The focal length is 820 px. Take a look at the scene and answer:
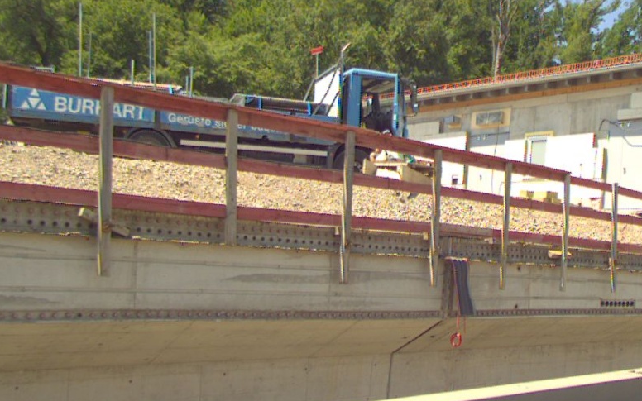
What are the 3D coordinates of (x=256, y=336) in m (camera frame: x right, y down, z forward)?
(-0.82, 1.69, 10.53)

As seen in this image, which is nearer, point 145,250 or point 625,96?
point 145,250

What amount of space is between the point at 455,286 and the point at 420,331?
0.87 metres

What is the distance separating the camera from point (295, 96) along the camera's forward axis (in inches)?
752

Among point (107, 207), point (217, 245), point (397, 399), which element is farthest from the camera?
point (397, 399)

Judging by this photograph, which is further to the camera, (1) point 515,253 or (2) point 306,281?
(1) point 515,253

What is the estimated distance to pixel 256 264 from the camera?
10.0 meters

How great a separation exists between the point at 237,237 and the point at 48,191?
232cm

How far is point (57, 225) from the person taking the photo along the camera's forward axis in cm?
852

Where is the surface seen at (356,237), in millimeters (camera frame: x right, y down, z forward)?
(501, 482, 11001)

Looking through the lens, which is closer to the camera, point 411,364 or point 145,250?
point 145,250

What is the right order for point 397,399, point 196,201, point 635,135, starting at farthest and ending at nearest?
1. point 635,135
2. point 397,399
3. point 196,201

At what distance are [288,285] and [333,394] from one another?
2605mm

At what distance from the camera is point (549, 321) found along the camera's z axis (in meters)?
14.1

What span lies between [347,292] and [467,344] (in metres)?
3.83

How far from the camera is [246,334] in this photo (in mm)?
10395

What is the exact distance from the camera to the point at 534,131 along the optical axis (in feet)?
77.8

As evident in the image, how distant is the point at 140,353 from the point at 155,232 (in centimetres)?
170

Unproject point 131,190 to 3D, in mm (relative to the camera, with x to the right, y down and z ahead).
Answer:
(-2449, -109, 10916)

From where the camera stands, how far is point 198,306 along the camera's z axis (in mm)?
9534

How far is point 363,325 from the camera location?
1134cm

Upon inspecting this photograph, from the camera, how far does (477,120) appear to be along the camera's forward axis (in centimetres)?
2542

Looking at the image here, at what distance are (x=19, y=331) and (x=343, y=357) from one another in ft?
16.9
